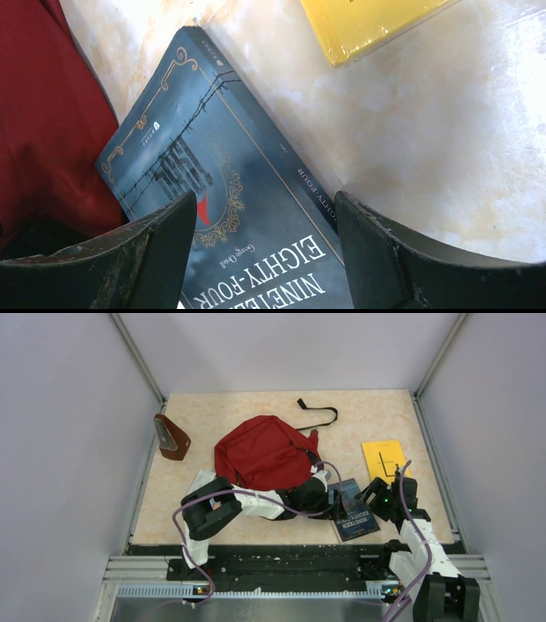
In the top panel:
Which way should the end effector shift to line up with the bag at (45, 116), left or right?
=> left
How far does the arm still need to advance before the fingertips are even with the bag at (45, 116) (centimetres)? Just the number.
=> 7.0
